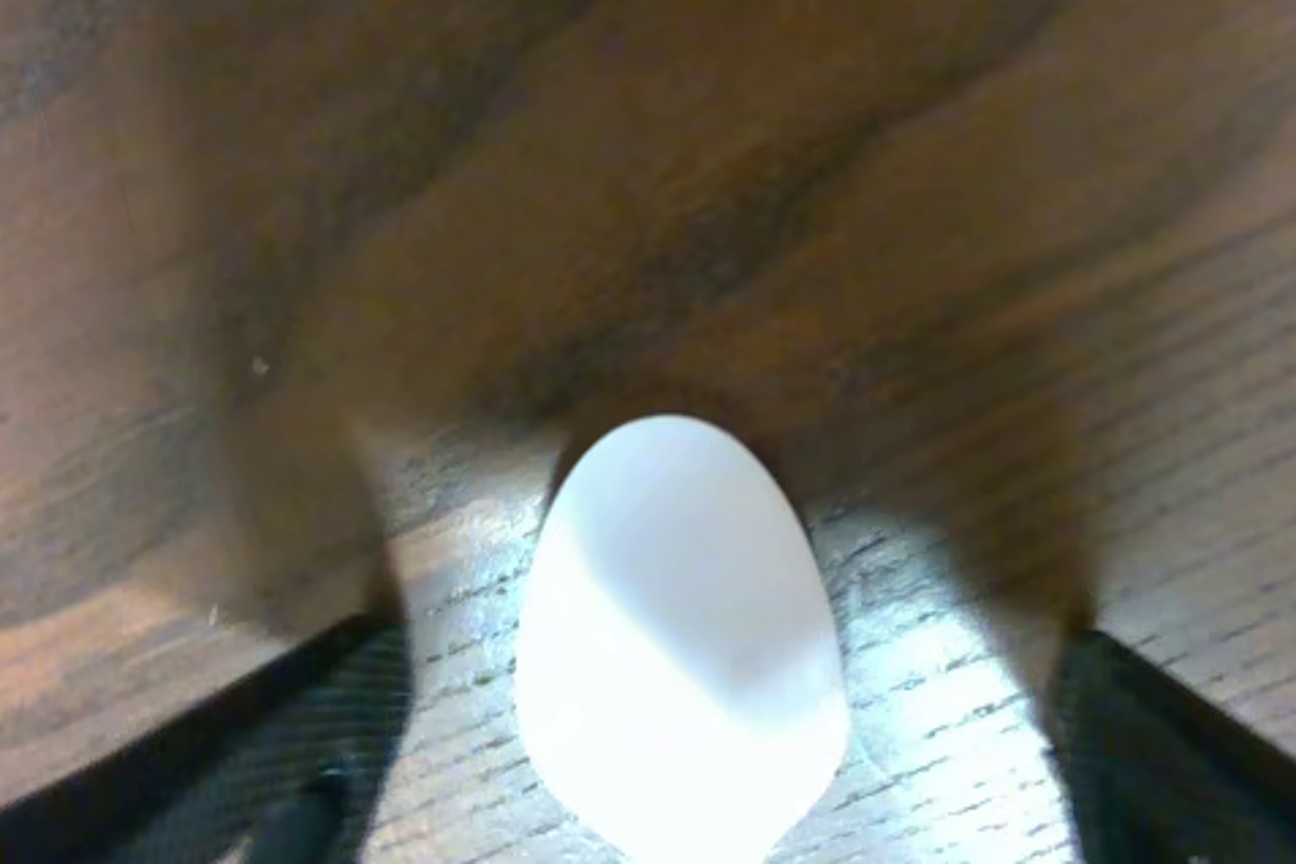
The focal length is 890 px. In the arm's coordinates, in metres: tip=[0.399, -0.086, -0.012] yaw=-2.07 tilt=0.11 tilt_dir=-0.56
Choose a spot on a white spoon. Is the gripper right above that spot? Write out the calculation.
White spoon: pixel (680, 688)
Where the gripper would land: (720, 695)
Error right in the picture ≈ -0.005 m
Error up in the picture ≈ 0.004 m
Picture right, in the arm's axes = (cos(yaw), sin(yaw)) = (cos(-2.07), sin(-2.07)) = (-0.479, -0.878)
Picture up, in the arm's axes = (-sin(yaw), cos(yaw)) = (0.878, -0.479)
Move = error right × picture right + error up × picture up = -0.005 × (-0.479, -0.878) + 0.004 × (0.878, -0.479) = (0.006, 0.002) m
Target = tip + move = (0.399, -0.086) + (0.006, 0.002) = (0.405, -0.084) m
Length of the move = √(0.006² + 0.002²) = 0.006 m
Lined up (within 0.02 m)? 0.006 < 0.02, so yes
